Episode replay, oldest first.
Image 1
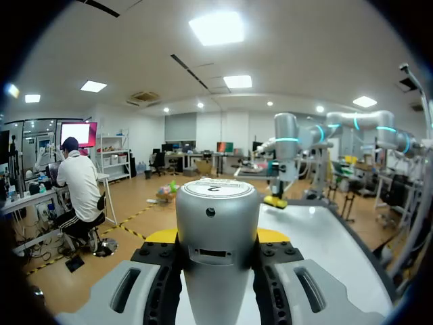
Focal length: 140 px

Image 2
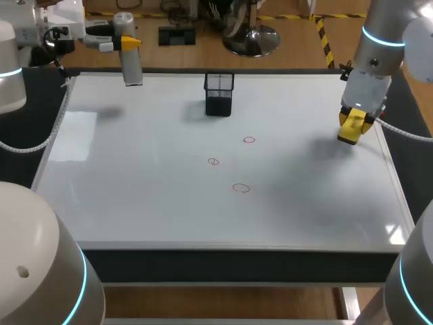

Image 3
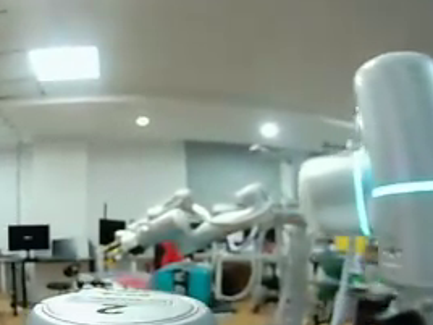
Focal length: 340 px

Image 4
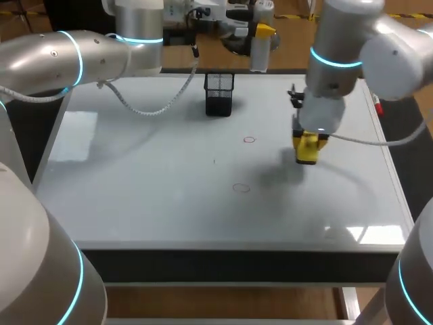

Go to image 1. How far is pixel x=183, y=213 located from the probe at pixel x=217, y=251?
Approximately 3 centimeters.
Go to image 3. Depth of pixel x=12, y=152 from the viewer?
It's 437 centimeters away.
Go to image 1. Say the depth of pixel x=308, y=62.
Depth: 163 centimeters.
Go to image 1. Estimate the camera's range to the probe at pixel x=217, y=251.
Looks like 7 centimeters.
